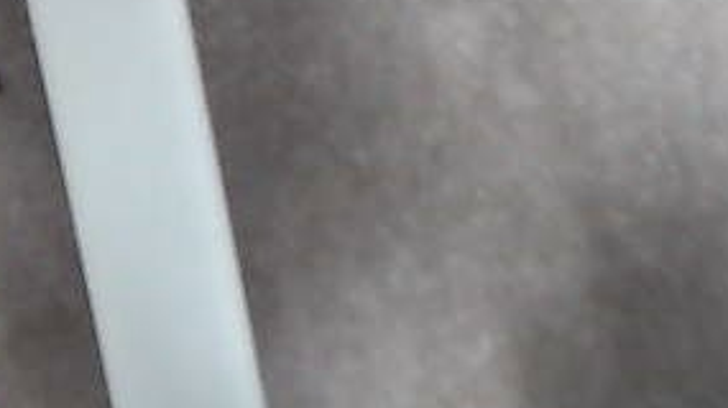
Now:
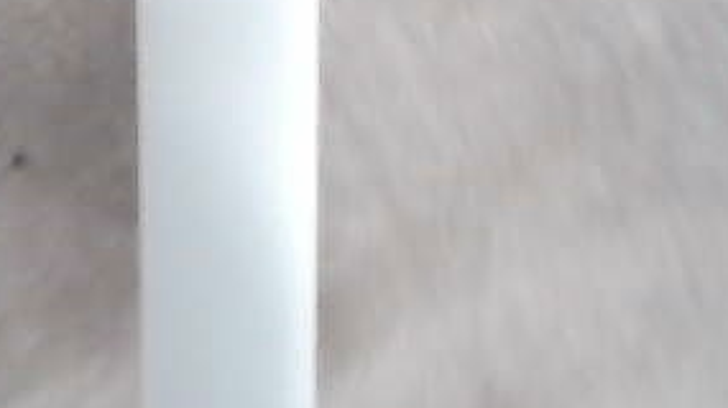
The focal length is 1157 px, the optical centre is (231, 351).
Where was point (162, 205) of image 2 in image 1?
moved
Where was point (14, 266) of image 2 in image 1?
out of view
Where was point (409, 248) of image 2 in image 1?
[612, 327]
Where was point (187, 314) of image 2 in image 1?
moved
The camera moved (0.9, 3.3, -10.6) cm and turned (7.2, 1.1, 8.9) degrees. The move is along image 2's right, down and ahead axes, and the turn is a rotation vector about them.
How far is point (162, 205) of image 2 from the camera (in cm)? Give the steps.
Same point in image 1: it moved, so can't triangulate
Depth by eye ~ 11.0 cm
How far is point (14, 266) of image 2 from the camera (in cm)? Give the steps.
Same point in image 1: out of view, so can't triangulate
Depth by eye ~ 26.1 cm
